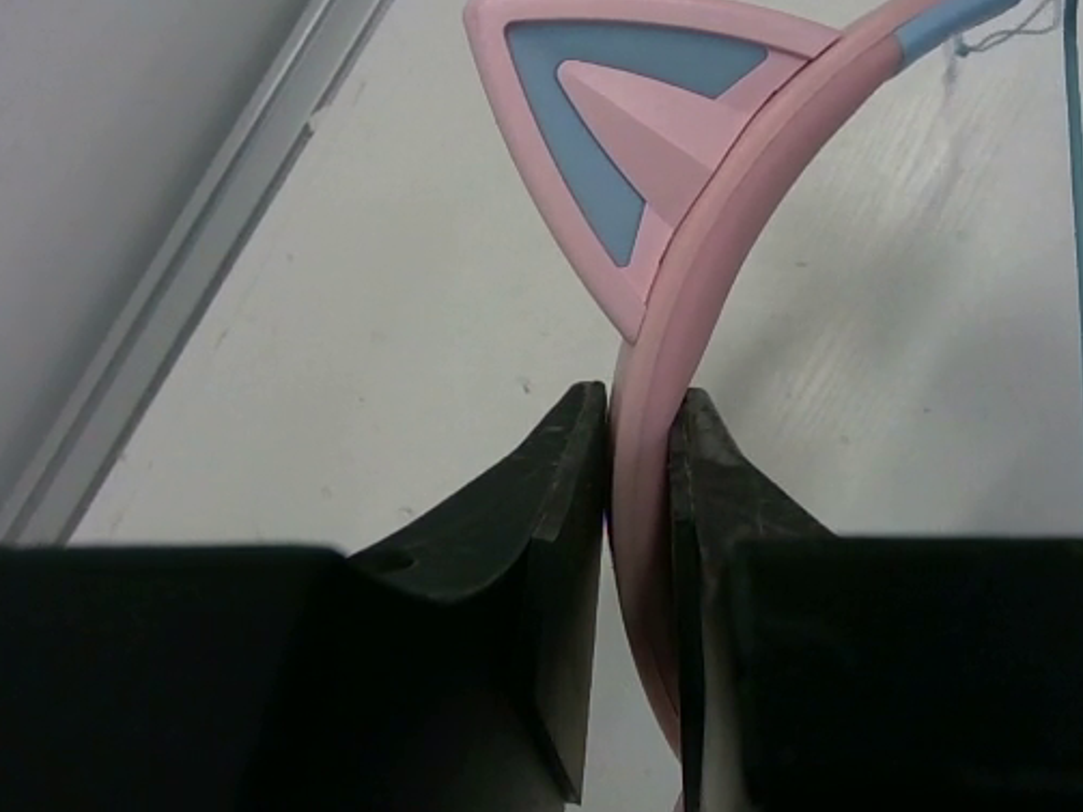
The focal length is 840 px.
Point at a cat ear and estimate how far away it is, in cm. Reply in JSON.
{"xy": [625, 91], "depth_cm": 11.6}
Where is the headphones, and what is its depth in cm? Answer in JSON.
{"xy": [662, 117], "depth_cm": 11.7}
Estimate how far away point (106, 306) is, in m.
0.49
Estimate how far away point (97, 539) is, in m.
0.45
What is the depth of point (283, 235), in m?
0.46
